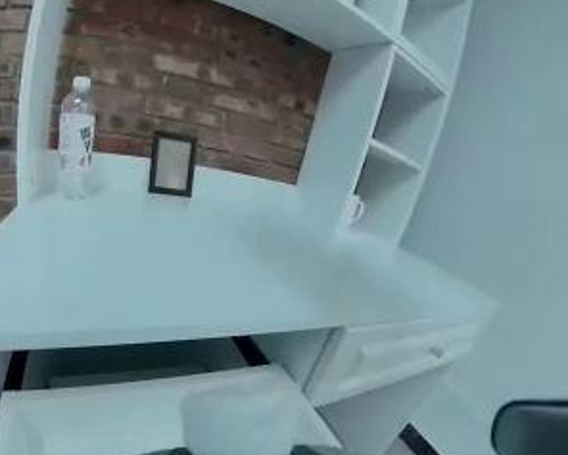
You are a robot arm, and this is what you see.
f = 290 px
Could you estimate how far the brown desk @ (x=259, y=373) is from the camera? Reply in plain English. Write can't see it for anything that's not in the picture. can't see it
